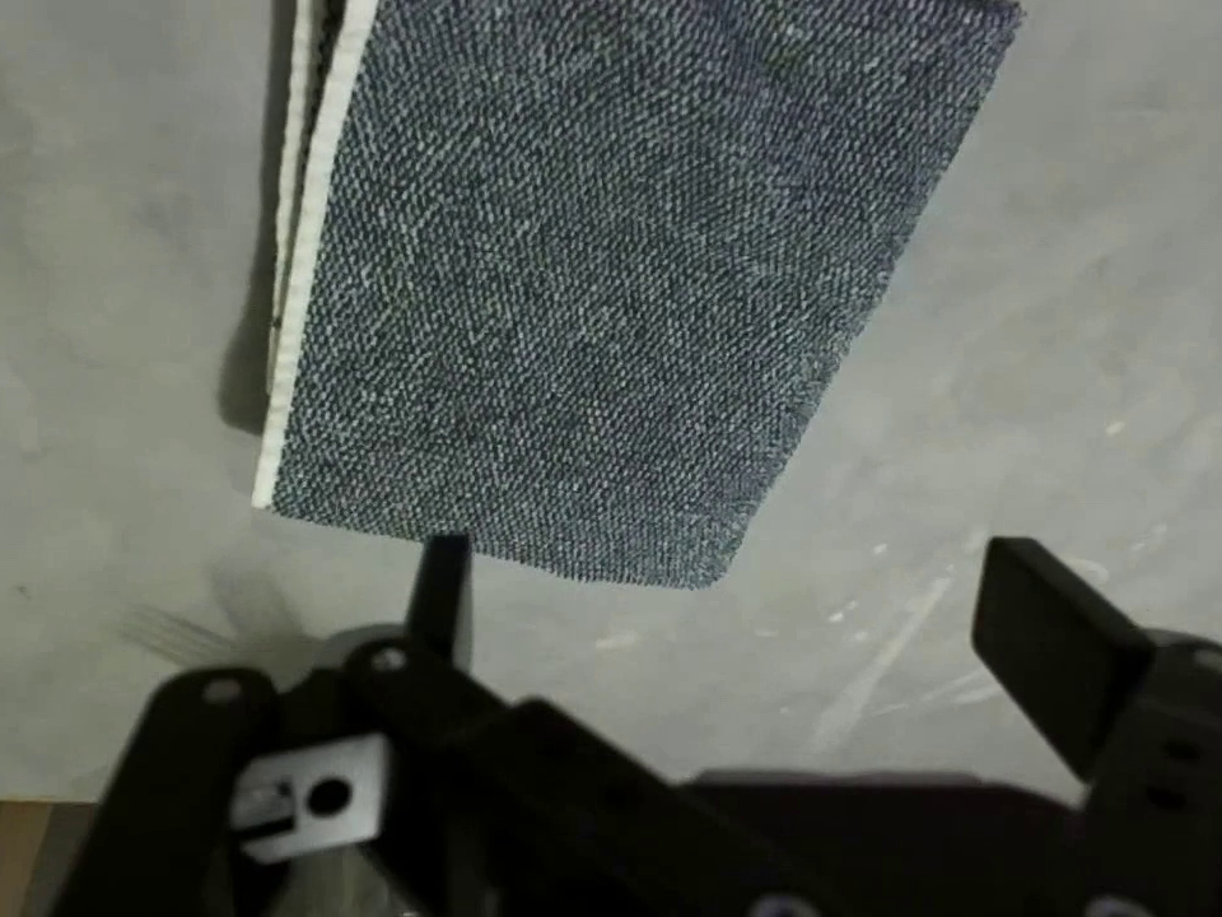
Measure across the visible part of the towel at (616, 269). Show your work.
True span ≈ 22.5 cm
Edge pixels: (292, 231), (879, 300)
Span in the image = √((879 - 292)² + (300 - 231)²) = 591 px
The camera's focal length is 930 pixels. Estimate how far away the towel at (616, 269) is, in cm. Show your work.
Depth = focal length × true span / span in the image = 930 × 22.5 / 591 = 35.4 cm
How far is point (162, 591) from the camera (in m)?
0.421
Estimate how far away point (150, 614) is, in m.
0.427
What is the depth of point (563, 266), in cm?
33.8
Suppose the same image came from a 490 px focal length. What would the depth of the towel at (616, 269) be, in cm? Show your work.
Depth = focal length × true span / span in the image = 490 × 22.5 / 591 = 18.7 cm
